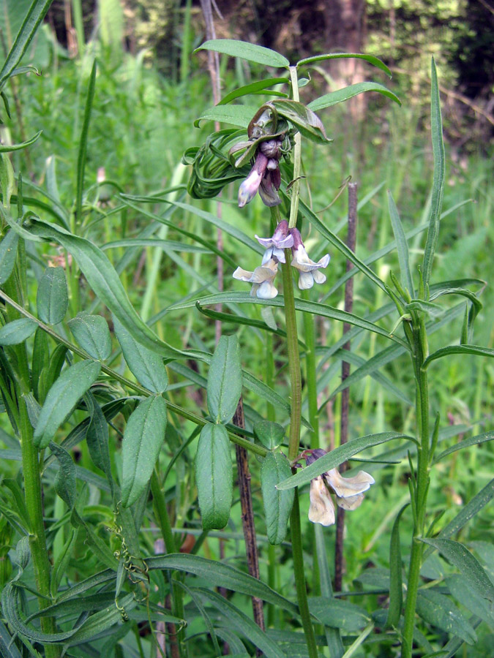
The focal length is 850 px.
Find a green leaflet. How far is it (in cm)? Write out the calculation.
Pixel: (396, 575)
Opposite edges: (393, 627), (403, 506)
Size in pixels = sqrt((403 - 393)^2 + (627 - 506)^2) = 121 px
Actual size: about 4.1 cm
Depth = focal length * actual size / size in pixels = 850 * 4.1 / 121 = 28.8 cm
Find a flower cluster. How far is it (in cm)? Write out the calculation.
Pixel: (278, 256)
Opposite edges: (233, 278), (327, 254)
Size in pixels = sqrt((327 - 233)^2 + (278 - 254)^2) = 97 px
Actual size: about 2.8 cm
Depth = focal length * actual size / size in pixels = 850 * 2.8 / 97 = 24.5 cm
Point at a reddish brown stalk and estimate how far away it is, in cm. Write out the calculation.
Pixel: (343, 376)
Opposite edges: (337, 589), (352, 183)
Size in pixels = sqrt((352 - 337)^2 + (589 - 183)^2) = 406 px
Actual size: about 17.3 cm
Depth = focal length * actual size / size in pixels = 850 * 17.3 / 406 = 36.2 cm
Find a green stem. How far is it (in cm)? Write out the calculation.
Pixel: (420, 488)
Opposite edges: (408, 657), (423, 324)
Size in pixels = sqrt((423 - 408)^2 + (657 - 324)^2) = 333 px
Actual size: about 10.6 cm
Depth = focal length * actual size / size in pixels = 850 * 10.6 / 333 = 27.1 cm
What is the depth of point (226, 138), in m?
0.259
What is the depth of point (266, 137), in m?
0.231
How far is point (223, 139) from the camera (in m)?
0.261
